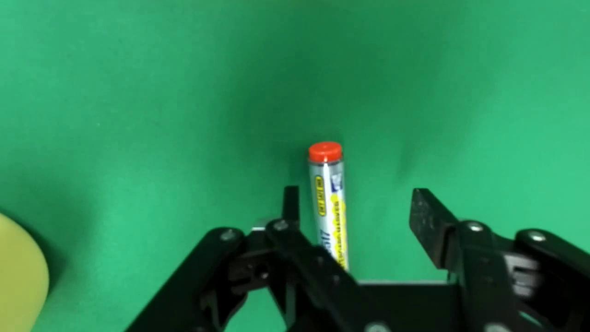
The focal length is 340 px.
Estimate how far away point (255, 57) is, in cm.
15.9
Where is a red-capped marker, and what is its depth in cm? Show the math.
Pixel: (330, 208)
Edges: (315, 207), (345, 205)
Span in pixels = √((345 - 315)² + (207 - 205)²) = 30 px
Physical span ≈ 1.6 cm
Depth = focal length × physical span / span in pixels = 340 × 1.6 / 30 = 18.1 cm
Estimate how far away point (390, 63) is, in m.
0.18
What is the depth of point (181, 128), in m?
0.16
